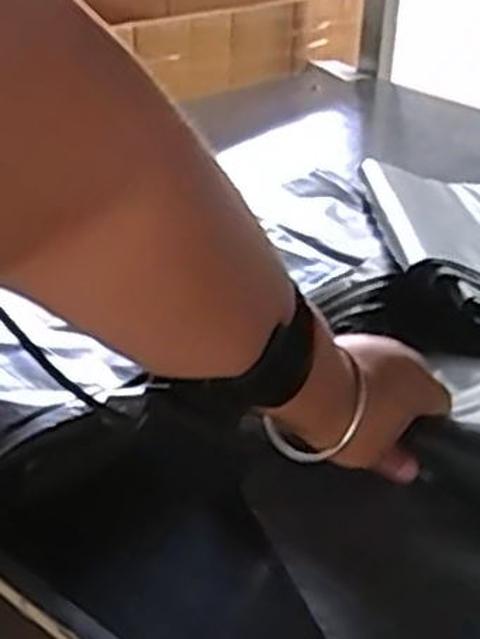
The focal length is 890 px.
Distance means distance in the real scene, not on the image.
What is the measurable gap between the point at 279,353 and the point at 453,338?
352 mm

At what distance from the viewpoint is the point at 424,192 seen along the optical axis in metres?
0.939

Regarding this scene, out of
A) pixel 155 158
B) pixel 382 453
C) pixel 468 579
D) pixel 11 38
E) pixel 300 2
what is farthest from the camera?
pixel 300 2

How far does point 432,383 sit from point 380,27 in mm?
1019

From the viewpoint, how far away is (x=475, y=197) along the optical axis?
953 millimetres

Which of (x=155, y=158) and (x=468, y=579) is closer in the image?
(x=155, y=158)

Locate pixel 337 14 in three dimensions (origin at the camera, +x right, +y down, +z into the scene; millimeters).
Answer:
(160, -480, 1490)

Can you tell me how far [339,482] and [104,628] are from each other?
177 millimetres

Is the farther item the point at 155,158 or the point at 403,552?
the point at 403,552

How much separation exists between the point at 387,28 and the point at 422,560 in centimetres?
110.7

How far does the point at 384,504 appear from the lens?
1.783 ft

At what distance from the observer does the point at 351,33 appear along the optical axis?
1.485m

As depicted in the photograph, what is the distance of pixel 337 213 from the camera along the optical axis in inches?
34.51

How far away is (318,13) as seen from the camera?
144.9 centimetres

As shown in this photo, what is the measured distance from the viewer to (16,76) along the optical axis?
0.835 ft

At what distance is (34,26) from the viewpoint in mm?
258

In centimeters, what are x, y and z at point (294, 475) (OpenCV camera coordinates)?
(3.5, 10.0, 56.1)

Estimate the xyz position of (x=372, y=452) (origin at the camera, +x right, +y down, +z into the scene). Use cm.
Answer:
(8.3, 8.3, 54.8)

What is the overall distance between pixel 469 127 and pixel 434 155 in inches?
4.21

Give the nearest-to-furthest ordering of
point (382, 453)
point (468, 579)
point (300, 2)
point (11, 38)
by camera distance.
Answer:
point (11, 38), point (468, 579), point (382, 453), point (300, 2)

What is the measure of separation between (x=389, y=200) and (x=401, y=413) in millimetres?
371

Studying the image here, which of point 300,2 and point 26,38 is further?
point 300,2

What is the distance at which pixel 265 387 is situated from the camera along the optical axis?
40.2 cm
